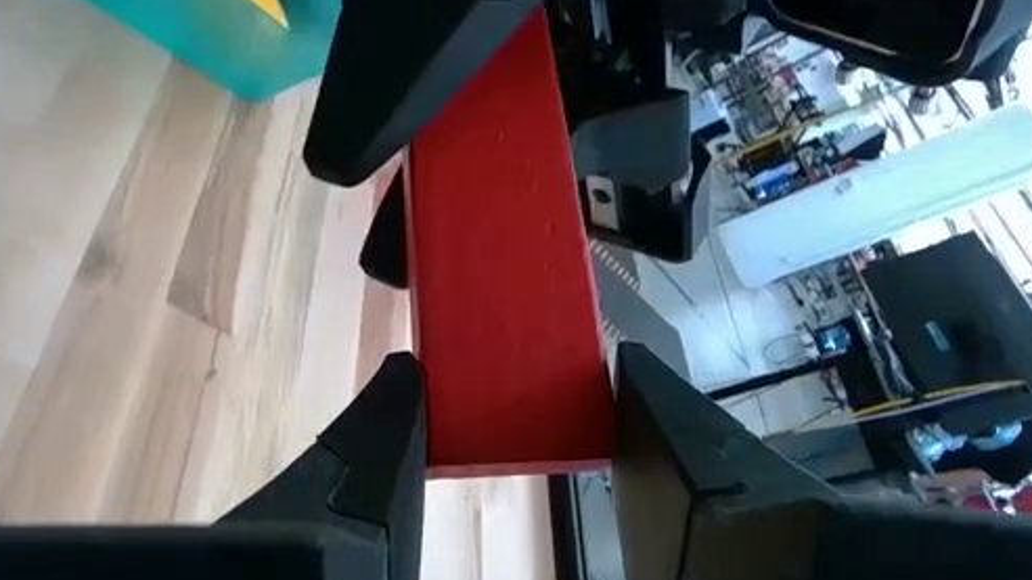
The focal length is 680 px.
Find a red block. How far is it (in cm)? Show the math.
Location: (501, 264)
Opposite edges: (411, 257), (585, 237)
Size in pixels = √((585 - 411)² + (257 - 237)²) = 175 px
Actual size ≈ 2.9 cm
Depth = focal length · actual size / size in pixels = 680 · 2.9 / 175 = 11.3 cm
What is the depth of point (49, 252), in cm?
29.1
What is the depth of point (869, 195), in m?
4.146
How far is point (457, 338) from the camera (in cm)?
10.4
